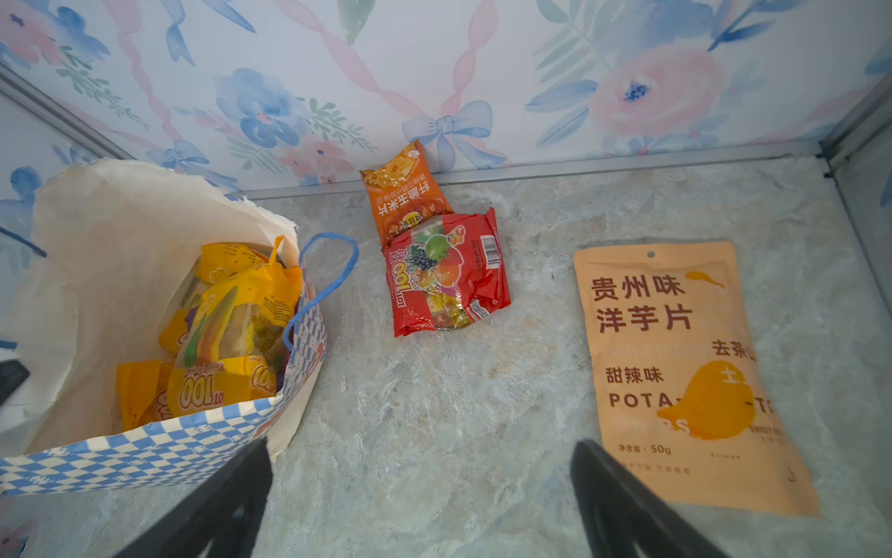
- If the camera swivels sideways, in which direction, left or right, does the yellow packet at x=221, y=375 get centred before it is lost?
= left
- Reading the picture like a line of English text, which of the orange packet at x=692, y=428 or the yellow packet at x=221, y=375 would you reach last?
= the orange packet
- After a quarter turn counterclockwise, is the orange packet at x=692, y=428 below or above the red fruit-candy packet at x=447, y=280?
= above
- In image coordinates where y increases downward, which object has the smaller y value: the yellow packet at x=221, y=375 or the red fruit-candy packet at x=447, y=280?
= the red fruit-candy packet
